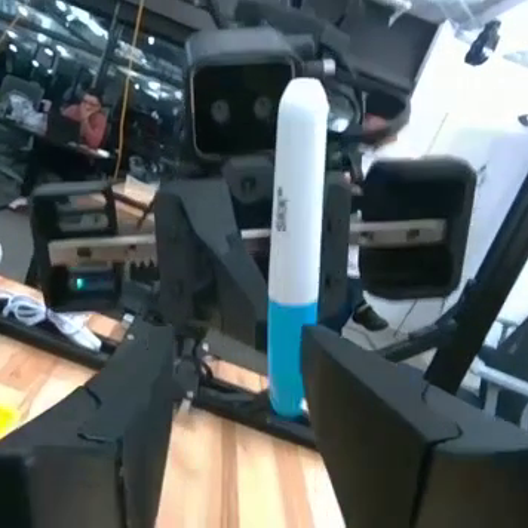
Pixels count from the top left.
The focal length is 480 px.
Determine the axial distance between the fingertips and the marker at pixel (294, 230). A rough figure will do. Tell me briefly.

Something like 2 cm.

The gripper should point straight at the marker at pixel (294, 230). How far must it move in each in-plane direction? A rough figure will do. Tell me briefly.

Correction is 1 cm to the right and 2 cm up.

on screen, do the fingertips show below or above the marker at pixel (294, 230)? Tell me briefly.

The fingertips appear below the marker at pixel (294, 230) in the picture.

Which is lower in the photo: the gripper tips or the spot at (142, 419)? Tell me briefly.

In the photo, the spot at (142, 419) appears lower than the gripper tips.

